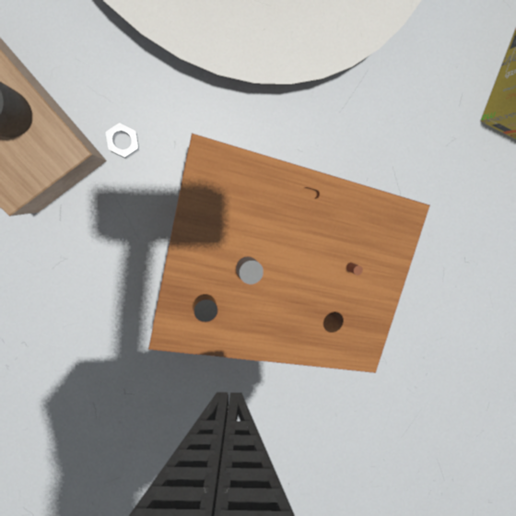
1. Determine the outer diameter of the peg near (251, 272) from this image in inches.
around 0.4 inches
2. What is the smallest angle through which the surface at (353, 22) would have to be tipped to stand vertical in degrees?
around 79 deg
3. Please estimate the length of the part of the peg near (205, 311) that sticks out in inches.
around 0.3 inches
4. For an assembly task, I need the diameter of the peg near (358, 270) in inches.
around 0.2 inches
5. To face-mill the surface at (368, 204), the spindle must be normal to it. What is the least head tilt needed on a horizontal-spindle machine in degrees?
around 90 deg
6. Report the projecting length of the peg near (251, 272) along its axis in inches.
around 0.4 inches
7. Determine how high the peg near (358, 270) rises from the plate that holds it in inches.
around 0.3 inches
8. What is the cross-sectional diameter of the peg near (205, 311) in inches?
around 0.4 inches
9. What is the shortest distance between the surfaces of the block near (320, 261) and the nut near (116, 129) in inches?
around 0.9 inches
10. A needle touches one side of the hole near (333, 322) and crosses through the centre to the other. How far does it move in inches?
around 0.5 inches
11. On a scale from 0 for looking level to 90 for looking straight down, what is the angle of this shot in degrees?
around 72 deg
